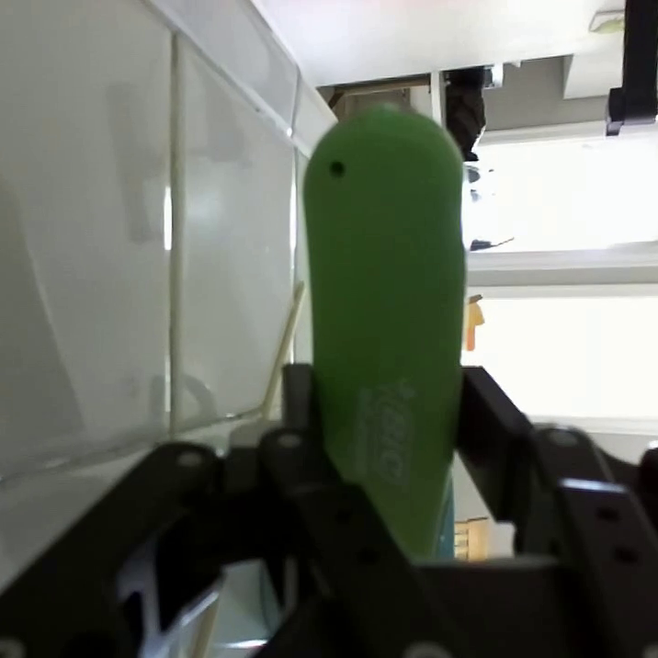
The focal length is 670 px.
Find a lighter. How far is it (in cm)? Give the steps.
Position in the image: (387, 267)
Edges: (311, 336), (462, 331)
Span in the image = sqrt((462 - 311)**2 + (336 - 331)**2) = 151 px
True span ~ 3.3 cm
Distance from the camera = focal length * true span / span in the image = 670 * 3.3 / 151 = 14.6 cm
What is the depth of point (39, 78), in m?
0.131
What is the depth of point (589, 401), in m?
4.729
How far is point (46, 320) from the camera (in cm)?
13.3
